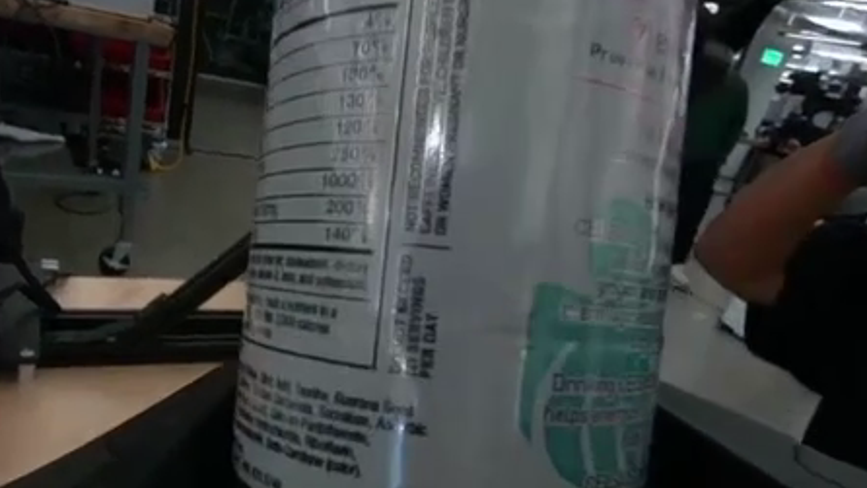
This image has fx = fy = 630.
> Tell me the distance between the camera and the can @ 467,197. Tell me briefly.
Roughly 7.2 cm.
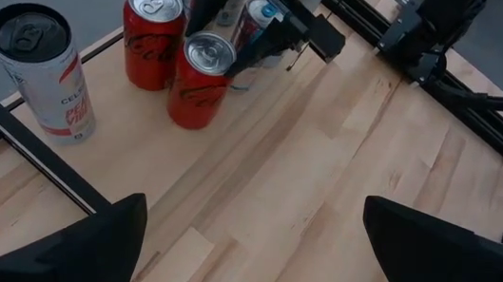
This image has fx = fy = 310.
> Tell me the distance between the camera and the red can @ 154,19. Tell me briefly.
Roughly 30.8 cm.
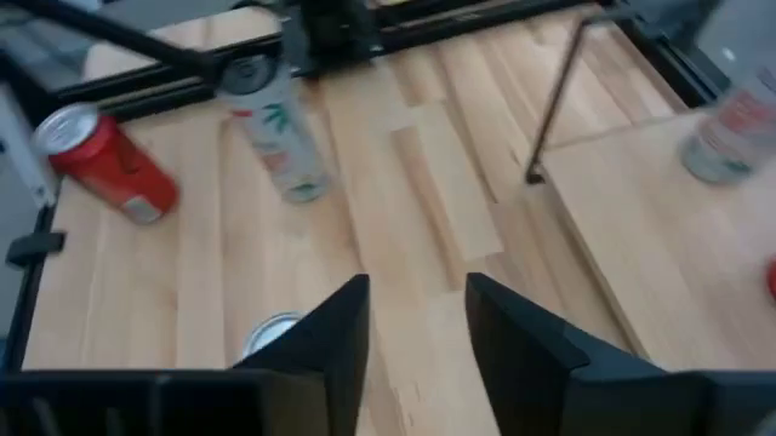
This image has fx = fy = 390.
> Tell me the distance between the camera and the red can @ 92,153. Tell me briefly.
Roughly 34.4 cm.
